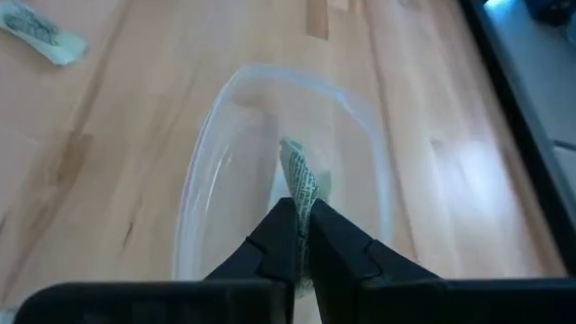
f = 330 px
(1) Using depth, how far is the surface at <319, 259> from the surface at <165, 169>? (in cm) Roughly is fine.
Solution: approx 13 cm
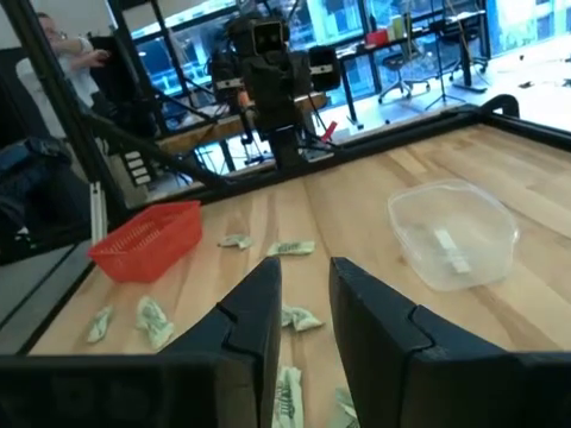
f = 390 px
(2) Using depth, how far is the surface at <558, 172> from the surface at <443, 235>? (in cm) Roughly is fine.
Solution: approx 19 cm
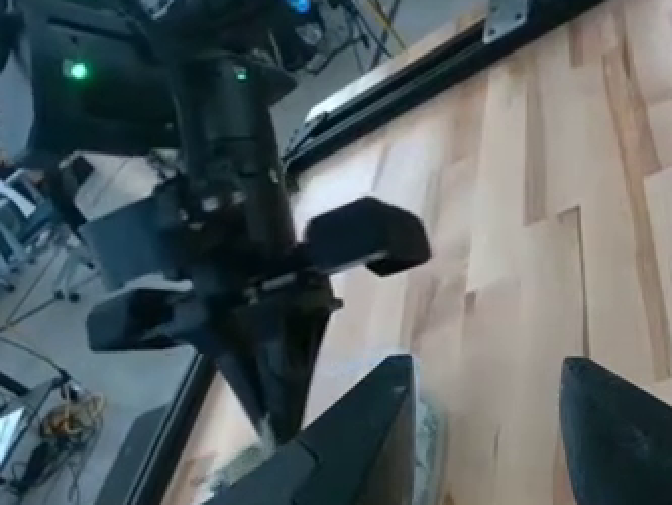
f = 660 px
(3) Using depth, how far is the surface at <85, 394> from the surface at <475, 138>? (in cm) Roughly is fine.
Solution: approx 357 cm
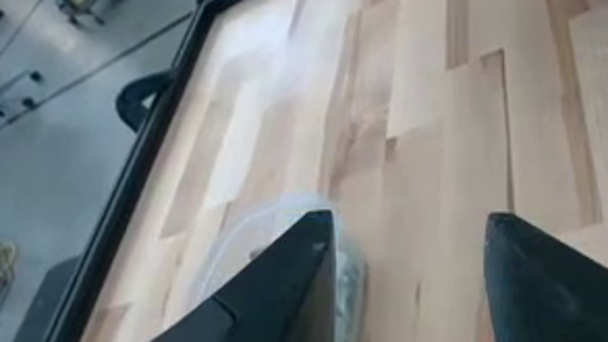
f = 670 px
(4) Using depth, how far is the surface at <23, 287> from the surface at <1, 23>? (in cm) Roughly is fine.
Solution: approx 281 cm
